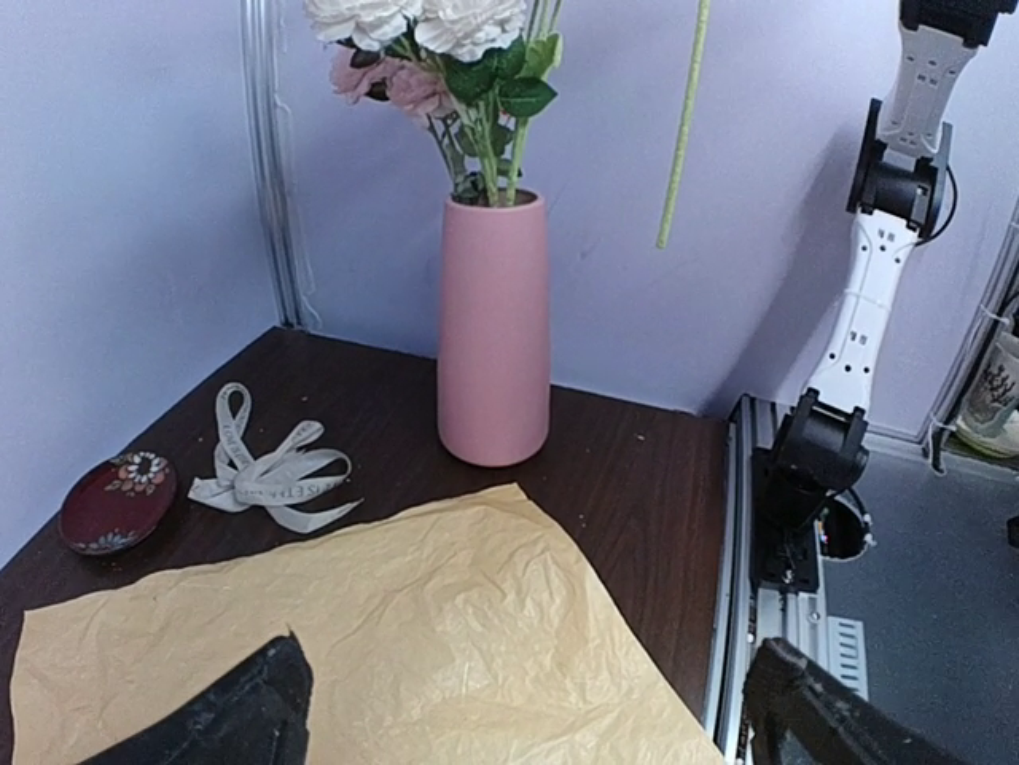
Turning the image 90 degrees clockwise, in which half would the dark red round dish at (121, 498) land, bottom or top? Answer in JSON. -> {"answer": "top"}
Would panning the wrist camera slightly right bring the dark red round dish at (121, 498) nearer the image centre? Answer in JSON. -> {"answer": "no"}
